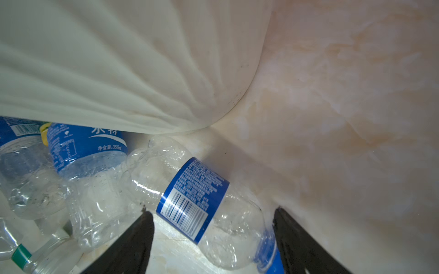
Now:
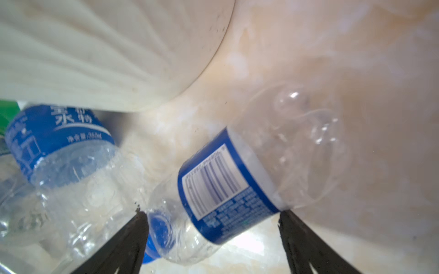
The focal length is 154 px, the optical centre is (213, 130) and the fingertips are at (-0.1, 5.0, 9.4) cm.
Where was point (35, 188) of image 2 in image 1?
[61, 178]
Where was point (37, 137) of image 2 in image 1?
[75, 140]
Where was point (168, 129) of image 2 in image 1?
[174, 157]
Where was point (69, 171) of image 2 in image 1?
[93, 174]
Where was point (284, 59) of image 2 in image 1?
[276, 137]
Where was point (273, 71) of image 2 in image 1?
[266, 143]
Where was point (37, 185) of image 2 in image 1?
[65, 177]
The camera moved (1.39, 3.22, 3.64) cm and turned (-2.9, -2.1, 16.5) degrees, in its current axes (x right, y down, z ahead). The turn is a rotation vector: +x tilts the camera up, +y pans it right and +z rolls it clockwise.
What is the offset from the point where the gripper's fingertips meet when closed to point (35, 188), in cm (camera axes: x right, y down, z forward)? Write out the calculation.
In image 1: (61, 178)
Lens distortion: small
Without the rotation = (61, 178) rotated by (2.9, 2.1, -16.5) degrees = (92, 206)
Disparity in x = 92 - 35 = 57 px
Pixels from centre = 92 - 213 = -121 px
Depth = (focal length × move right - pixels from centre × move ahead) / disparity = (154 × 1.39 - (-121) × 3.64) / 57 = (214.06 - (-440.44)) / 57 = 654.5 / 57 = 11.5 cm
Right of the camera ≈ -13.3 cm
Down from the camera ≈ 4.1 cm
From the fingertips = (right, down, depth) - fingertips = (-13.3, 4.1, 11.5) - (-0.1, 5.0, 9.4) = (-13.2, -0.9, 2.1) cm
If I closed now, would that point be between the fingertips? no
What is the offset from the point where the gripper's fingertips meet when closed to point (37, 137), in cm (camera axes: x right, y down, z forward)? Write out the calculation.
In image 1: (75, 140)
Lens distortion: small
Without the rotation = (75, 140) rotated by (2.9, 2.1, -16.5) degrees = (93, 169)
Disparity in x = 93 - 37 = 56 px
Pixels from centre = 93 - 213 = -120 px
Depth = (focal length × move right - pixels from centre × move ahead) / disparity = (154 × 1.39 - (-120) × 3.64) / 56 = (214.06 - (-436.8)) / 56 = 650.86 / 56 = 11.6 cm
Right of the camera = (x - centre x) × depth / focal length = (37 - 213) × 11.6 / 154 = -13.3 cm
Down from the camera = (y - centre y) × depth / focal length = (137 - 130) × 11.6 / 154 = 0.5 cm
From the fingertips = (right, down, depth) - fingertips = (-13.3, 0.5, 11.6) - (-0.1, 5.0, 9.4) = (-13.2, -4.5, 2.2) cm
If I closed now, would that point be between the fingertips? no
